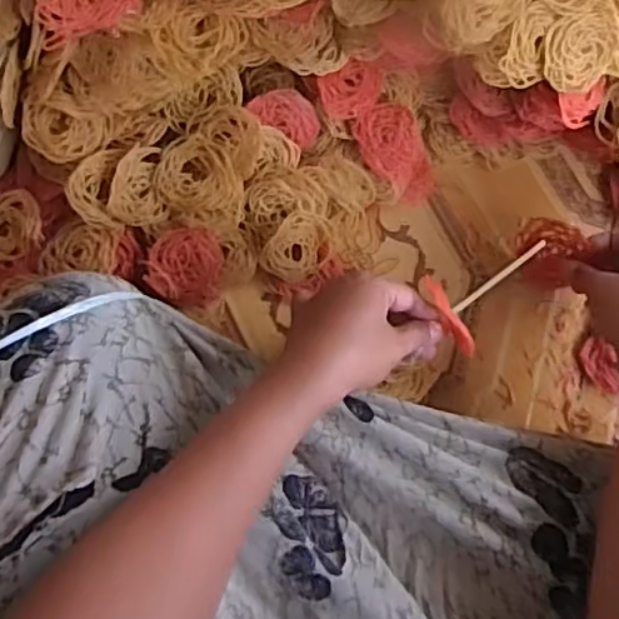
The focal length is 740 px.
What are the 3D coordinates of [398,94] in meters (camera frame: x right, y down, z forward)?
(0.071, -0.176, 0.580)

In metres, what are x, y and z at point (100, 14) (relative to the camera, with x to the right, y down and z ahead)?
(-0.136, -0.192, 0.451)

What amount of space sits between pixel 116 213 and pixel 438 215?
26.5 cm

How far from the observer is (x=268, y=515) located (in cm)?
47.2

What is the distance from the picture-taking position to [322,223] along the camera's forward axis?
1.923 feet

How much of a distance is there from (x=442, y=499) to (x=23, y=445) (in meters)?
0.259

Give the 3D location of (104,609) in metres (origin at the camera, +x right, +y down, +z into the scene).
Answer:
(-0.096, 0.135, 0.368)

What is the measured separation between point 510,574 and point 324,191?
0.288m

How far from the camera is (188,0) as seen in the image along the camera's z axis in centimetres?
46.3

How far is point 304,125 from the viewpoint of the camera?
0.559 m

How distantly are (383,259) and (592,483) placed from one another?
8.82 inches

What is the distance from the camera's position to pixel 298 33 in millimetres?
513

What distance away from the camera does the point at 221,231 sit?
0.576 m

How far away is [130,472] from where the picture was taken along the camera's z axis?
439 millimetres

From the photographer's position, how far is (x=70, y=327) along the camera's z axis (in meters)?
0.450

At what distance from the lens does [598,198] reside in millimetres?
639
